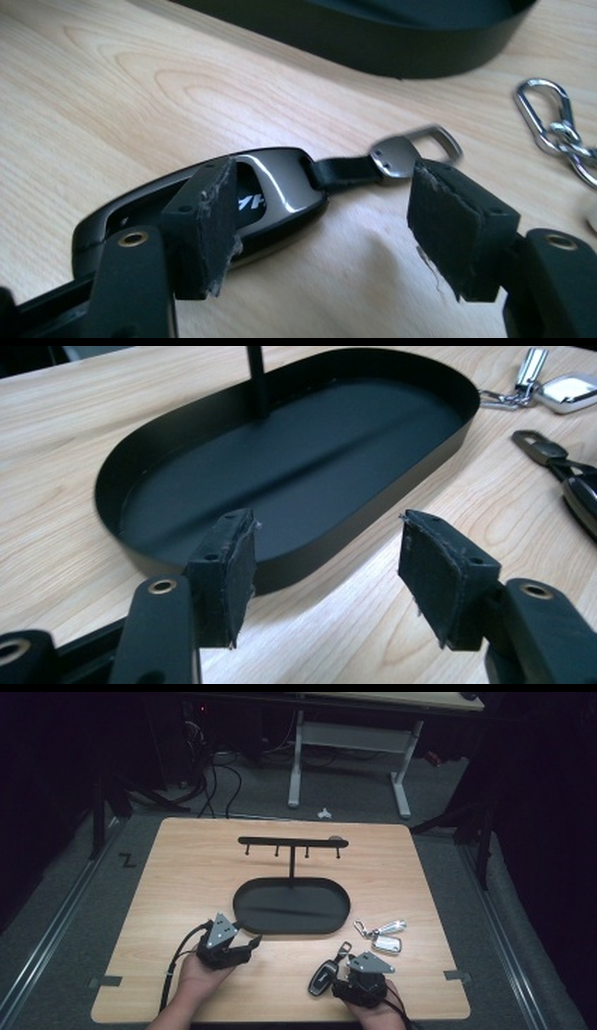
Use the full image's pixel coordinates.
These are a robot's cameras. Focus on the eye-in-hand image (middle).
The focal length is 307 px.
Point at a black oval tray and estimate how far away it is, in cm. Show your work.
Pixel: (296, 452)
Opposite edges: (121, 541), (478, 398)
Span in pixels = sqrt((478 - 121)^2 + (541 - 398)^2) = 385 px
Physical span: about 27.2 cm
Depth = focal length * physical span / span in pixels = 307 * 27.2 / 385 = 21.7 cm
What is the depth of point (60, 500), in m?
0.202
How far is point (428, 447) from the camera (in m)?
0.235
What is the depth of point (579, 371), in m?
0.328
